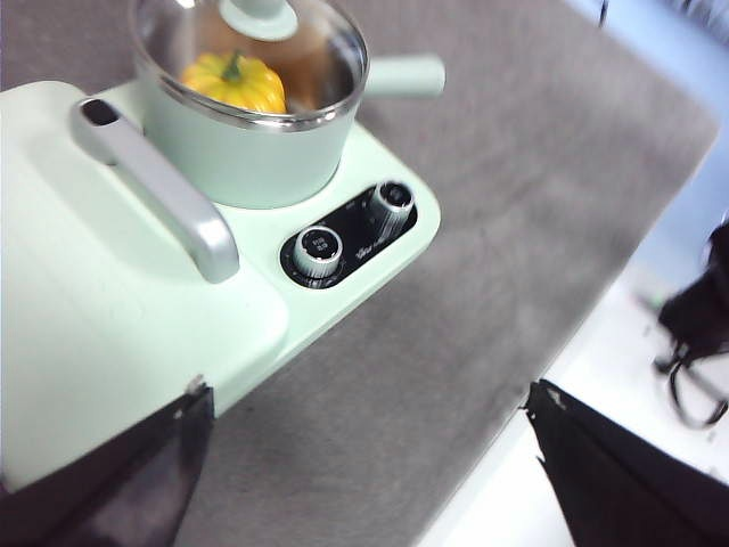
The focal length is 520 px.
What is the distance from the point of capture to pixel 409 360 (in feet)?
1.378

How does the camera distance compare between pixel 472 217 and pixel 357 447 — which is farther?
pixel 472 217

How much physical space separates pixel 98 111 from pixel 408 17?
0.502m

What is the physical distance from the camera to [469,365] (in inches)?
17.07

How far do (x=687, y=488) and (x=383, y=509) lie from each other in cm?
31.0

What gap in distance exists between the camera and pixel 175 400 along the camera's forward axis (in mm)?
111

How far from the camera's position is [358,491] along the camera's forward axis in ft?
1.169

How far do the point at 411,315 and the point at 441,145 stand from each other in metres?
0.226

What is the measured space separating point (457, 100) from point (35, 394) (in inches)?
20.89

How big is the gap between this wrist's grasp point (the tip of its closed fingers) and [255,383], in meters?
0.211

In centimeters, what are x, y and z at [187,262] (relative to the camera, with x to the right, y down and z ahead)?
(-11.2, -0.7, 31.1)

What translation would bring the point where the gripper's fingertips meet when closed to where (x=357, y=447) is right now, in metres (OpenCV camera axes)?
(-0.012, 0.095, 0.248)

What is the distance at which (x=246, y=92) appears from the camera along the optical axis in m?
0.374

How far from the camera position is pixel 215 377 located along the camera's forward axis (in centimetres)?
28.1

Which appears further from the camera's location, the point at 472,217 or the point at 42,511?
the point at 472,217

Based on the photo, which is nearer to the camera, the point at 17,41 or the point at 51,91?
the point at 51,91

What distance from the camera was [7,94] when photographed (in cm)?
34.4

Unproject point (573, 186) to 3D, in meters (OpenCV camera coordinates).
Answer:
(0.232, -0.102, 0.600)

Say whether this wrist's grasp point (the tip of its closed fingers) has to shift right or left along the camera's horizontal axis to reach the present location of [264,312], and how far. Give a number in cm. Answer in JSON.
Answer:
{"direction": "left", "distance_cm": 6.6}

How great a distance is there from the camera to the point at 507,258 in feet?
1.678

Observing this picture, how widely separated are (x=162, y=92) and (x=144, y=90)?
3.0 centimetres

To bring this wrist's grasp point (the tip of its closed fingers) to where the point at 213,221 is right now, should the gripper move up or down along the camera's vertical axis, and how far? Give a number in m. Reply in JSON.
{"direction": "up", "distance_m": 0.059}

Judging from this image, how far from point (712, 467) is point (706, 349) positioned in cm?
10.8

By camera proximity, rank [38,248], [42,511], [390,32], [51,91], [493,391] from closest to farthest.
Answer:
1. [42,511]
2. [38,248]
3. [51,91]
4. [493,391]
5. [390,32]

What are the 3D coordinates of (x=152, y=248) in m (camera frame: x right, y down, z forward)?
(-0.132, -0.015, 0.310)

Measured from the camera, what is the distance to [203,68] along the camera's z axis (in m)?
0.373

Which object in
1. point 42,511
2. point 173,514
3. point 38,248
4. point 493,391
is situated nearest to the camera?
point 42,511
